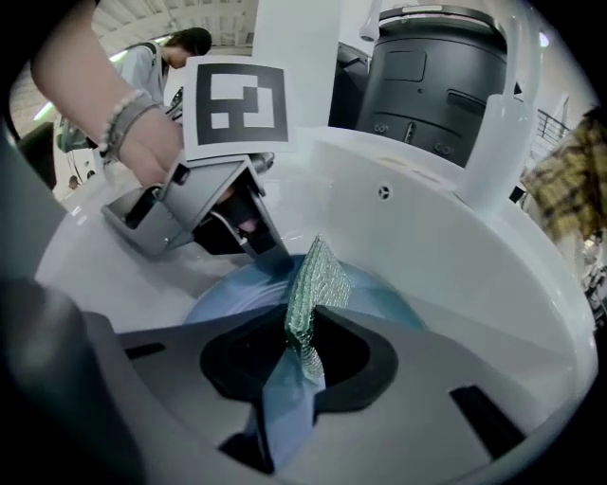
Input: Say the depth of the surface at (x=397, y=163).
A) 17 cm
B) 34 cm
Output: A
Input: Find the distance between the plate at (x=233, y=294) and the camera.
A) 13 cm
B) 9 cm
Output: A
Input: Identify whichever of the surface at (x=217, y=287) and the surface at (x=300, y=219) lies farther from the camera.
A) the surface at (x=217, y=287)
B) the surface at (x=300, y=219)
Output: B
